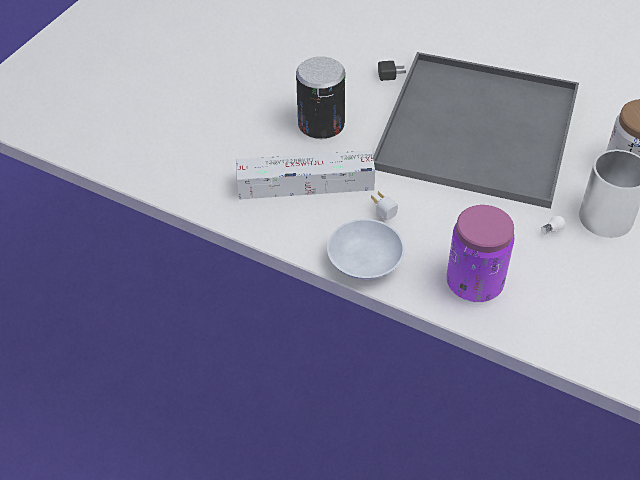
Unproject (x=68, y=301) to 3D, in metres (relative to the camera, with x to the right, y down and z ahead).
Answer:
(-0.630, 0.154, 2.290)

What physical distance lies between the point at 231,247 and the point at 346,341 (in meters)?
0.936

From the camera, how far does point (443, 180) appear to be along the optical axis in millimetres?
1355

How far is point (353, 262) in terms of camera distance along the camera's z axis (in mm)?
1261

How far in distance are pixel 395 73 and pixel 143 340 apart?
1.031 metres

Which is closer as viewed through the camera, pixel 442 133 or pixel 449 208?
pixel 449 208

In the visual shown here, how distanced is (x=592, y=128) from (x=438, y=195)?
29.2 cm

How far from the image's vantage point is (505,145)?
55.60 inches

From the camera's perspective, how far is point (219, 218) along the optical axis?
1323 millimetres

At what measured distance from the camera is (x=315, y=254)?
1.276 metres

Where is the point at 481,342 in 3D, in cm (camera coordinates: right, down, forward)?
(20.8, 13.2, 117.6)

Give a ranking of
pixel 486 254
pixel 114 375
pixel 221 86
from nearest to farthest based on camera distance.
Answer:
pixel 486 254
pixel 221 86
pixel 114 375

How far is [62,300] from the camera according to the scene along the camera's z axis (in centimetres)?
229.2

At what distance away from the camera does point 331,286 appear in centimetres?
125.6

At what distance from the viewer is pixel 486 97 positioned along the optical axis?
4.879 ft

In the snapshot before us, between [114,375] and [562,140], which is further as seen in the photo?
[114,375]

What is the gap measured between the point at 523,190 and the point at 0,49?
85.47 inches
